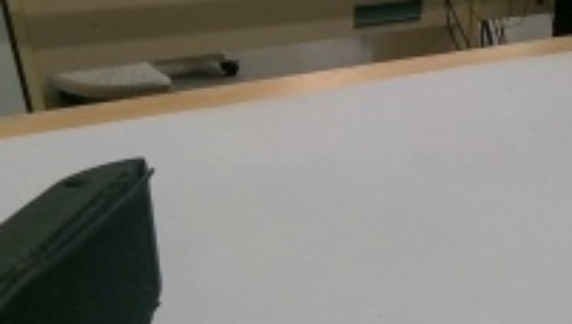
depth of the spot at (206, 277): 299 millimetres.
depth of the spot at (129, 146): 429 millimetres.
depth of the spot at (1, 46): 1395 millimetres.
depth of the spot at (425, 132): 432 millimetres.
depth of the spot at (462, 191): 355 millimetres.
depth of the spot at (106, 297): 83 millimetres.
